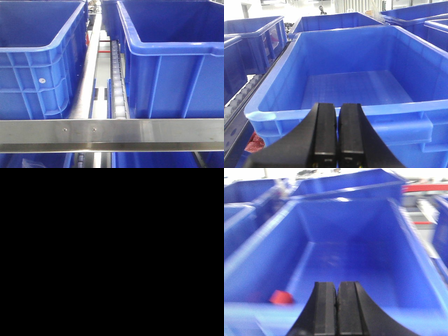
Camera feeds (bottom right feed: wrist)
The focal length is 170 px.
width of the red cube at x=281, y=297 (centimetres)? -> 3.3 centimetres
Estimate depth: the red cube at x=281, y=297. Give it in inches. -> 16.5 inches
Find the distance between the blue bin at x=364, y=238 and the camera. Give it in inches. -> 26.1 inches
